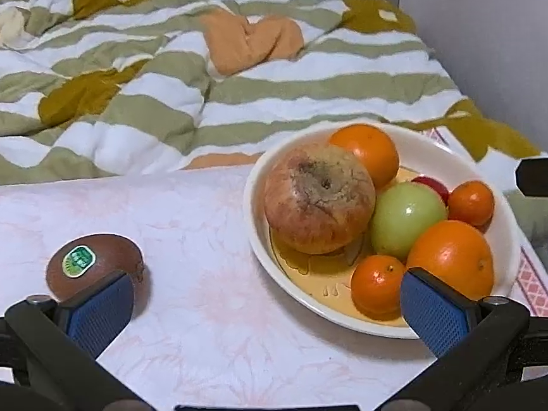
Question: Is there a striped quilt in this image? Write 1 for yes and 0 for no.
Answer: 1

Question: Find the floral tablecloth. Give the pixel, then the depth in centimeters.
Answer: (204, 323), 27.8 cm

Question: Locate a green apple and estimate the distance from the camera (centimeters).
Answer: (407, 219), 28.8 cm

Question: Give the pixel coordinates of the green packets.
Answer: Not in view.

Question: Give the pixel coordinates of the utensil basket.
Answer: Not found.

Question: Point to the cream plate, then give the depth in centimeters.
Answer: (508, 228), 31.0 cm

